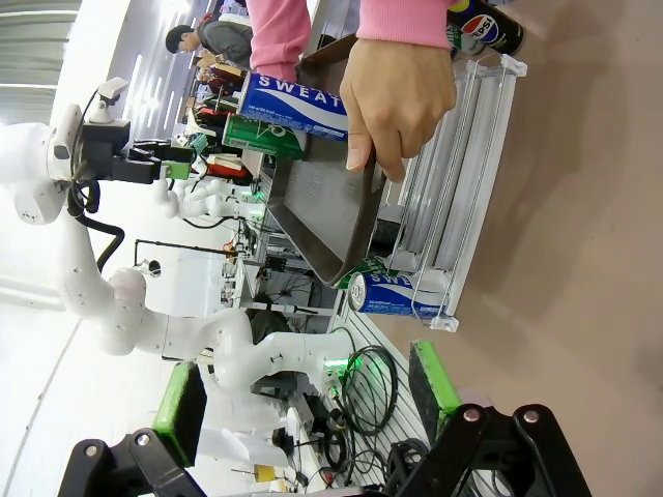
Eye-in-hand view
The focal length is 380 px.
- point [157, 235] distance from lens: 393.6 centimeters
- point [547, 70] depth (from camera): 37.5 centimeters
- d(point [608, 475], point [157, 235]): 433.4 centimeters
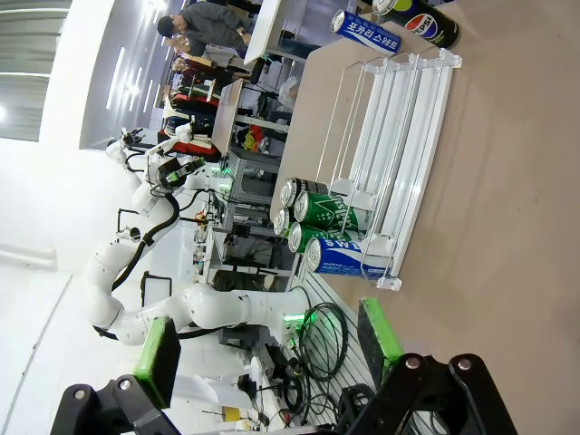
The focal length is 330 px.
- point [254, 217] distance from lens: 301.9 centimeters
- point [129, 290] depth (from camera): 351.1 centimeters
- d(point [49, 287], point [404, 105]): 442.5 centimeters
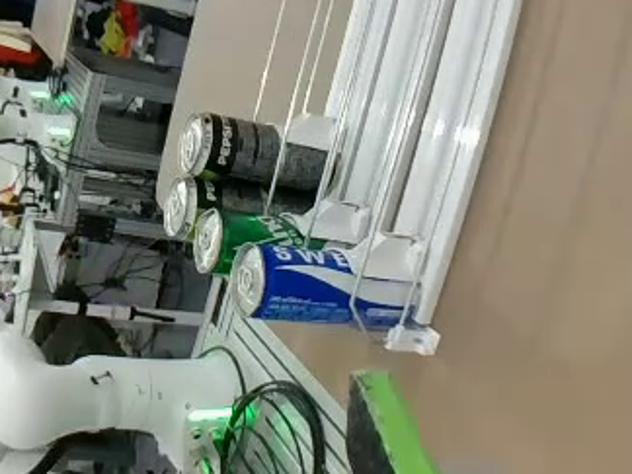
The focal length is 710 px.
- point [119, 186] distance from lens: 290.6 centimeters
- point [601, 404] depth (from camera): 38.8 centimeters
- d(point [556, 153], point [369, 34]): 25.2 centimeters
